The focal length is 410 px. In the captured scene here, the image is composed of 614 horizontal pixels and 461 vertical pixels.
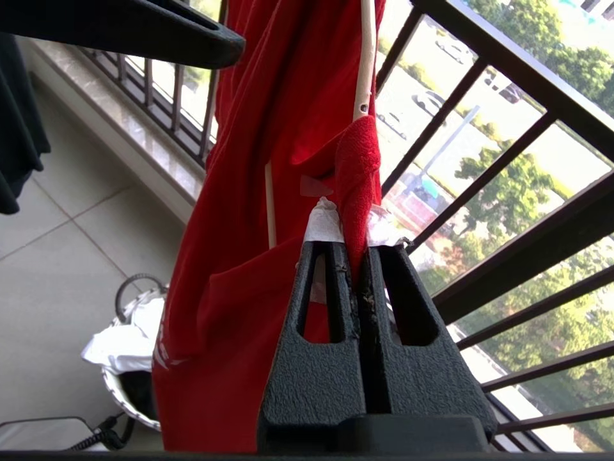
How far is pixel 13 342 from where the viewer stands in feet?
3.771

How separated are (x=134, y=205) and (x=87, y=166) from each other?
0.785 feet

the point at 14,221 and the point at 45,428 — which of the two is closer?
the point at 45,428

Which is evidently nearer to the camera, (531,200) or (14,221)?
(531,200)

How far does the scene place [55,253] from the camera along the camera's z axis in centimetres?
129.8

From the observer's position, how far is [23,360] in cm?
113.0

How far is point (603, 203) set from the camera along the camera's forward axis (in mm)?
569

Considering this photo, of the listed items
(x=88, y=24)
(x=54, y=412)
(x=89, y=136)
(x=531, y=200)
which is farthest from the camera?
(x=89, y=136)

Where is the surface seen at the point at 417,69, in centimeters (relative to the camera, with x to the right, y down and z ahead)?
(19.2, -28.2, 72.9)

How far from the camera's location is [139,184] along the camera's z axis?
57.88 inches

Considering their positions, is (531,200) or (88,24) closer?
(88,24)

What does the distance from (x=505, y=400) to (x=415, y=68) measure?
733mm

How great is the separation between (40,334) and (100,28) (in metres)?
1.290

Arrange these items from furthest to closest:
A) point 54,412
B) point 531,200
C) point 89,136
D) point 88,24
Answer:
point 89,136 → point 54,412 → point 531,200 → point 88,24

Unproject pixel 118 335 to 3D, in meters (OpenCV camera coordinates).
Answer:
(-0.413, 0.230, 0.914)

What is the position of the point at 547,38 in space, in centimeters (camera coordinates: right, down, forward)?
(32.9, -26.4, 56.7)

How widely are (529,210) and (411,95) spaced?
11.24 inches

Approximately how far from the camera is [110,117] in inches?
52.71

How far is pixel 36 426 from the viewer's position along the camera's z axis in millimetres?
882

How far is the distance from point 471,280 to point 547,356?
8.05 inches

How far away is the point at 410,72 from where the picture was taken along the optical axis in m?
0.741

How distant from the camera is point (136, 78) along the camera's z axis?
1.366 m

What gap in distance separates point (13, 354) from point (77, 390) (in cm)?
20.6
